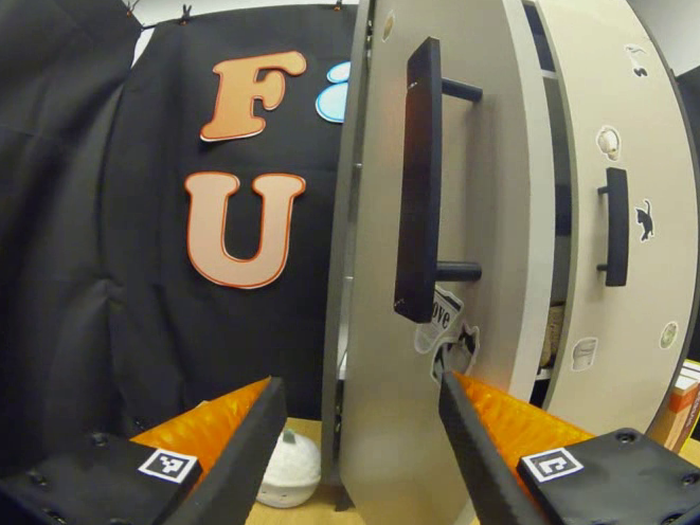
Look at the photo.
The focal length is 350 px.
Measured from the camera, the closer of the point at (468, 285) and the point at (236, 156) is the point at (468, 285).
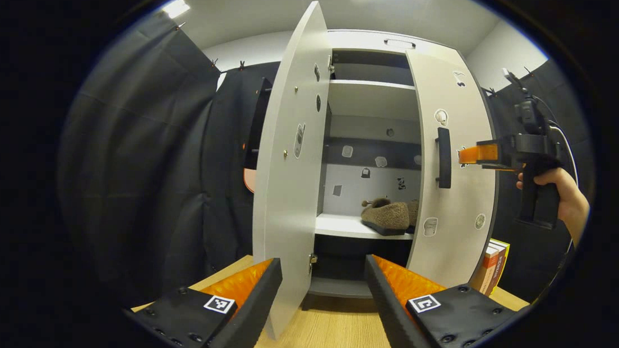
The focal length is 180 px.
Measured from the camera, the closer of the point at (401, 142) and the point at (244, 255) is the point at (401, 142).
